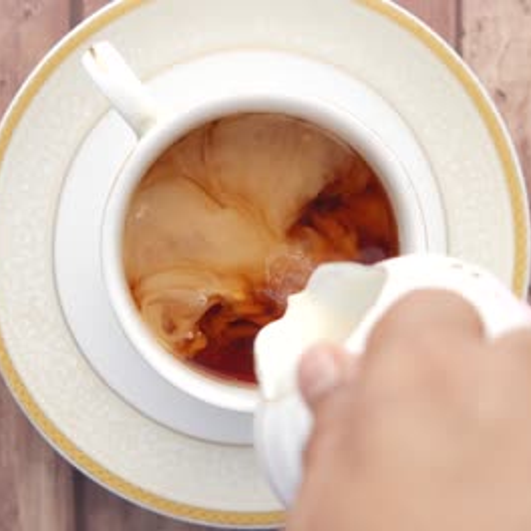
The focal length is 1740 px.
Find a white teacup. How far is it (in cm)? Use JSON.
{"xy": [171, 131], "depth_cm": 50.0}
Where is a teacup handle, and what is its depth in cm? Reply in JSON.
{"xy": [121, 87], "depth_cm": 49.4}
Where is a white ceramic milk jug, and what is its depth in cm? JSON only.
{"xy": [350, 328], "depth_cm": 43.5}
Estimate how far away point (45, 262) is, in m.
0.548
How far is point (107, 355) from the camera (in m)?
0.553
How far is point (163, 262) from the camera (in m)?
0.540
